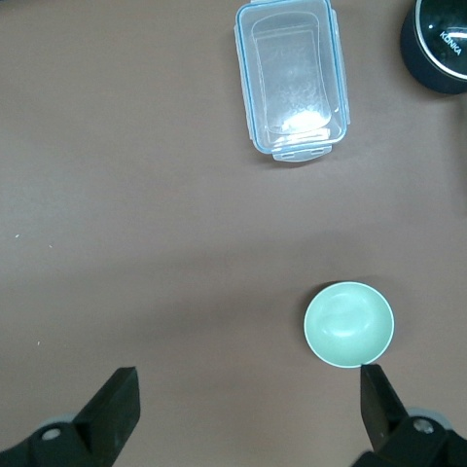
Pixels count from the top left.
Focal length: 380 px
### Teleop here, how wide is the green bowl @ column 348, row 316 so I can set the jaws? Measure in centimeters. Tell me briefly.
Side to side, the width of the green bowl @ column 348, row 316 is about 13 centimeters.

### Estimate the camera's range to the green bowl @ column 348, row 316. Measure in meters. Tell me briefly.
The z-distance from the camera to the green bowl @ column 348, row 316 is 0.60 meters.

